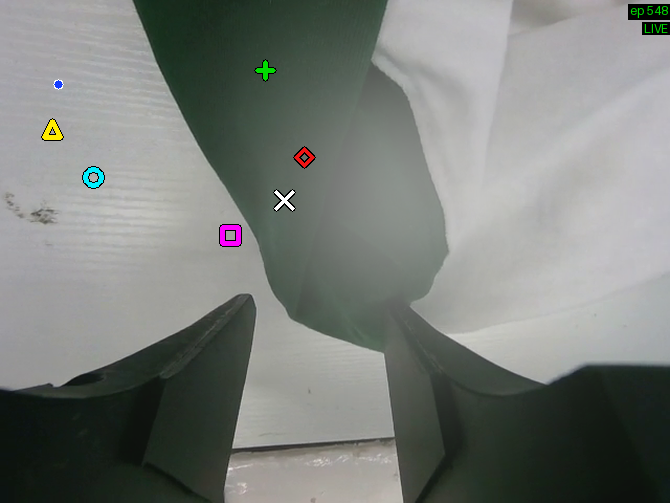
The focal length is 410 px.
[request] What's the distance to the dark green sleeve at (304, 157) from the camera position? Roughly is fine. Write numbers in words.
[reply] One hundred thirty-one millimetres.
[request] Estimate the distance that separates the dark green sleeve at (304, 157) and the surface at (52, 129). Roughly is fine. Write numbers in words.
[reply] Eighty-eight millimetres.
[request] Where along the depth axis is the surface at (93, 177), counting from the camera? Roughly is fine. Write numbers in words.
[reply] One hundred forty-eight millimetres.
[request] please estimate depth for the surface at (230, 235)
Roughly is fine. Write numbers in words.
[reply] One hundred sixty-eight millimetres.
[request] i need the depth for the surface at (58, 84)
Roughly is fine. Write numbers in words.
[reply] One hundred thirty-three millimetres.
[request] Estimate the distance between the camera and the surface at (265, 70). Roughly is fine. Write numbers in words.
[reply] One hundred twenty-two millimetres.
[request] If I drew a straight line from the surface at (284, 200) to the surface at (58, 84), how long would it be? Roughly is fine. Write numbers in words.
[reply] Eighty-three millimetres.
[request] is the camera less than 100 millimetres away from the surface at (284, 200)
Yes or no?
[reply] No.
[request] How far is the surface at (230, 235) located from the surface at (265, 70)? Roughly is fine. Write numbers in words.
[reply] Sixty-nine millimetres.
